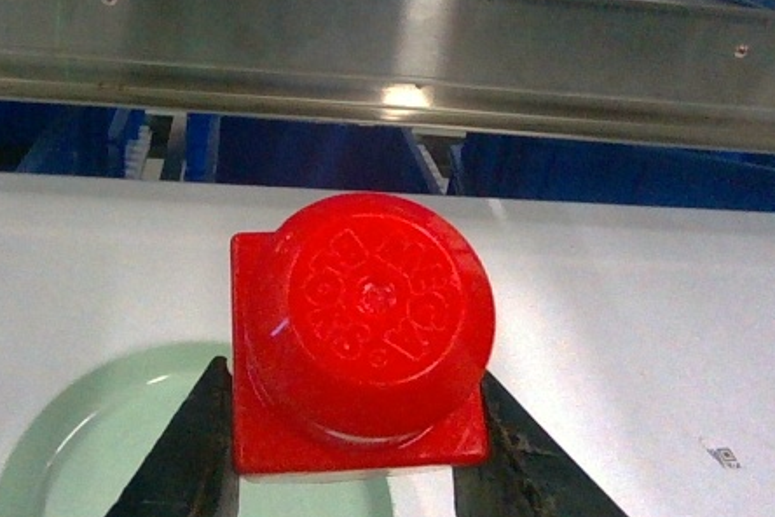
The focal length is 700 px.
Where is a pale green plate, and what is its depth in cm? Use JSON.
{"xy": [95, 486], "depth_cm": 33.0}
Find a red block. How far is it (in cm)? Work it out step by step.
Pixel: (365, 313)
Edge pixels: (360, 194), (366, 468)
Size in pixels = sqrt((366 - 360)**2 + (468 - 194)**2) = 274 px
Physical size ~ 3.2 cm
Depth = focal length * physical size / size in pixels = 700 * 3.2 / 274 = 8.2 cm
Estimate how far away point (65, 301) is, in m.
0.42
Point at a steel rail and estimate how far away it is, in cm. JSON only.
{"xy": [234, 34], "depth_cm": 42.4}
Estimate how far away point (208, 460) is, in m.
0.08
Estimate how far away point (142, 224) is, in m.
0.49
